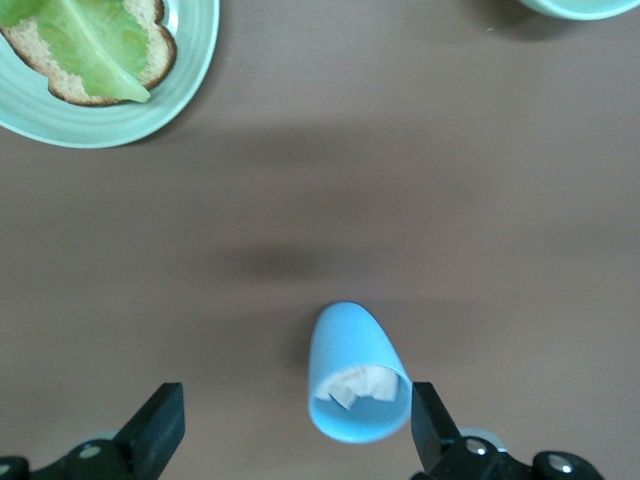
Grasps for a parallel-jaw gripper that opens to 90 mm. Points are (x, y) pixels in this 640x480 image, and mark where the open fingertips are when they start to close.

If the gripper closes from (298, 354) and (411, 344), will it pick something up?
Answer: Yes

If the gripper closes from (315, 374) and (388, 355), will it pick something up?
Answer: No

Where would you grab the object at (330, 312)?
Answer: [[299, 367], [399, 344]]

